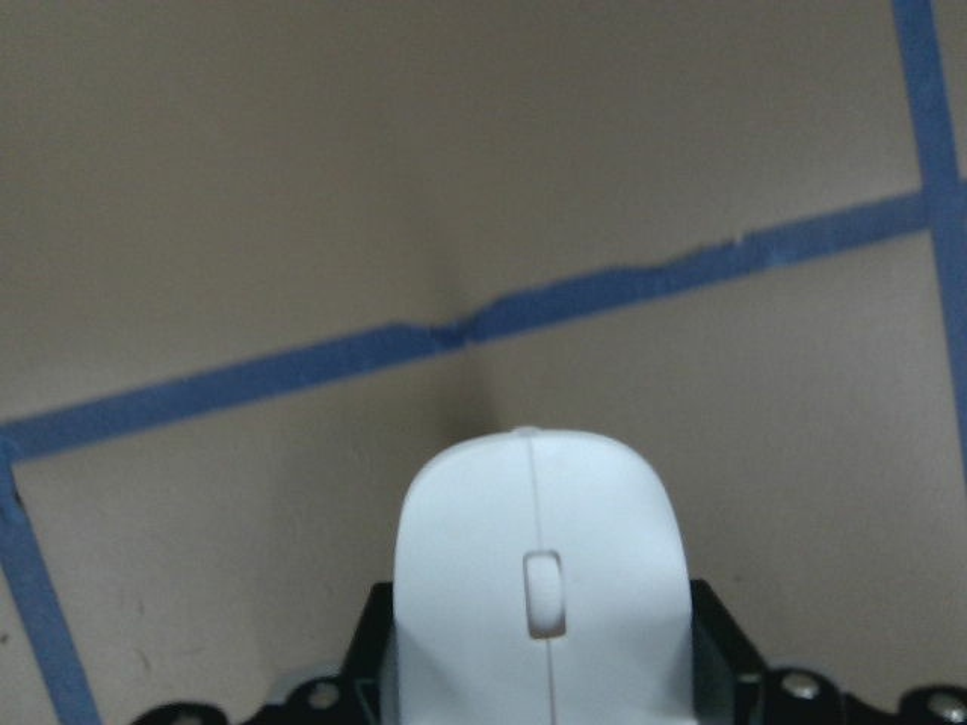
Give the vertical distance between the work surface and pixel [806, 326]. Pixel [806, 326] is 0.0 inches above the work surface.
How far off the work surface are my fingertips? To bring its tips level with the work surface, the hand must descend 0.8 inches.
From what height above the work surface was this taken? The camera is 6.7 inches above the work surface.
